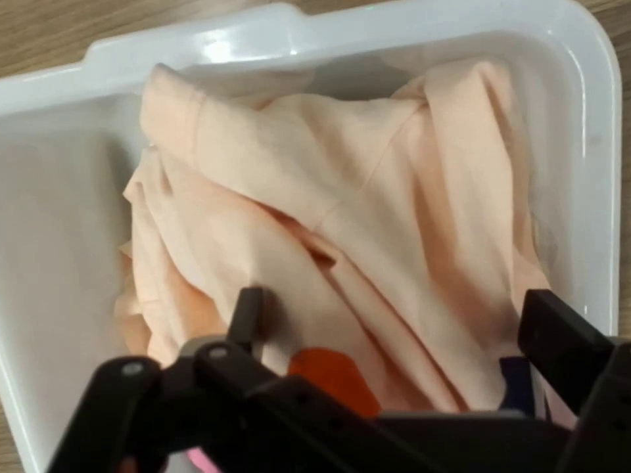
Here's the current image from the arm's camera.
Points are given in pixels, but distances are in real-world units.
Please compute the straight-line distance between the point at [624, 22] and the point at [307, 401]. It comes to 23.3 cm.
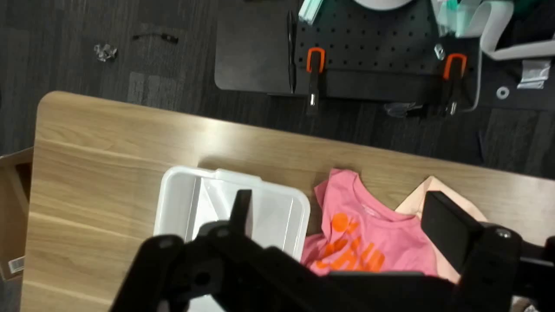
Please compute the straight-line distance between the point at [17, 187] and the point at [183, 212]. It comes to 129.0 cm.
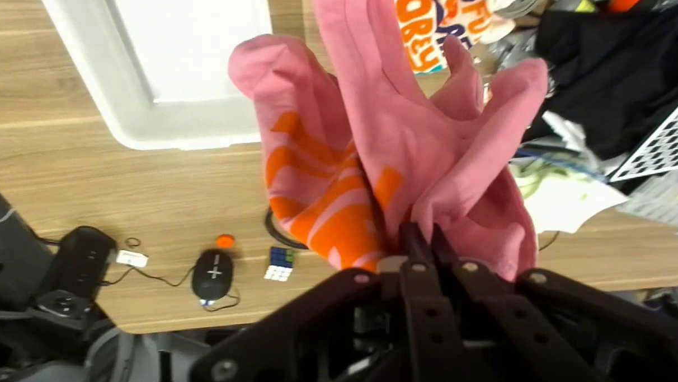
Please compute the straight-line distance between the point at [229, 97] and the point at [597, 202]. It comes to 79.1 cm.
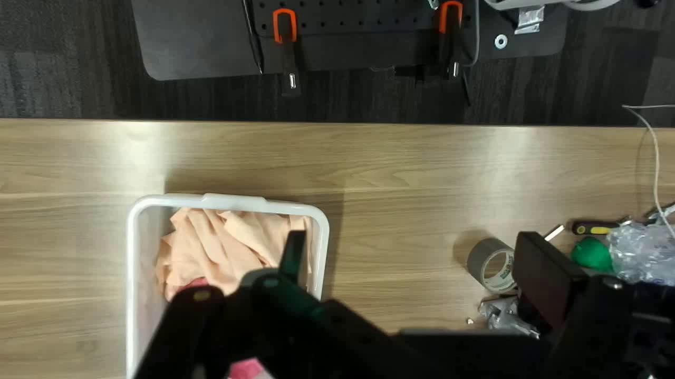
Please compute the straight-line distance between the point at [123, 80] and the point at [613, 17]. It comes to 180.0 cm.
